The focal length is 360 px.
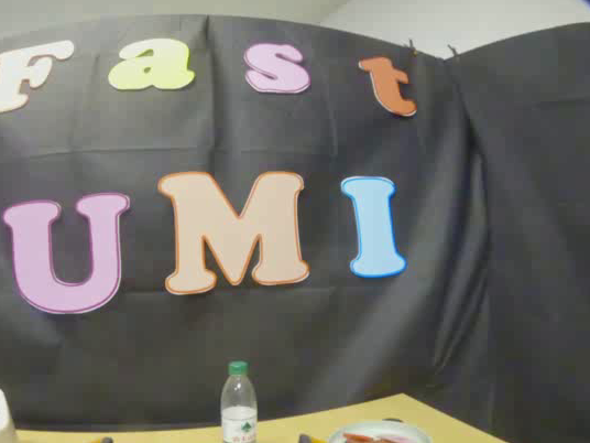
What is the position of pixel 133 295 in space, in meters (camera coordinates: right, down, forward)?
(-0.348, 0.178, 0.711)

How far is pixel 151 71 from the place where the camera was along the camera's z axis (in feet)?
2.749

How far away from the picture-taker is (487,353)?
93.9cm

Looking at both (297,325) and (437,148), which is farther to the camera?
(437,148)

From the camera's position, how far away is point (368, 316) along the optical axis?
35.09 inches

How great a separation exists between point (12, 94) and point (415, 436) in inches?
51.86

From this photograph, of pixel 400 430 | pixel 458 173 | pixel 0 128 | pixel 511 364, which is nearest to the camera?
pixel 400 430

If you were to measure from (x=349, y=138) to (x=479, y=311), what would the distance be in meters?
0.686

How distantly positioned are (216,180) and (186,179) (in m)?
0.069

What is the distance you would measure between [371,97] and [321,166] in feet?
1.171

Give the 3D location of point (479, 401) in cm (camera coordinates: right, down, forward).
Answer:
(62.3, 57.8, 89.5)

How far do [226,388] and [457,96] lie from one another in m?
1.283

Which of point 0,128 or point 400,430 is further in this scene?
point 0,128

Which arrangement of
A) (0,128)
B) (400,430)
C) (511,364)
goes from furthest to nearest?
(511,364)
(0,128)
(400,430)

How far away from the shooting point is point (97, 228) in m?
0.713

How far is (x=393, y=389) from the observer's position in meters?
0.861

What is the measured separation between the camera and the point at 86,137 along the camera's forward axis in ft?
2.446

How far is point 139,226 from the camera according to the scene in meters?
0.746

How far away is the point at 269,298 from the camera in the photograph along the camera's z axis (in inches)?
32.02

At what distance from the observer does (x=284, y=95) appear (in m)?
0.947

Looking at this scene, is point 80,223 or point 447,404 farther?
point 447,404

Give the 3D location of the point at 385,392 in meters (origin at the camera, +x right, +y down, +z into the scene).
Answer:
(0.269, 0.502, 0.850)

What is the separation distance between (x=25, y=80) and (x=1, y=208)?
17.25 inches
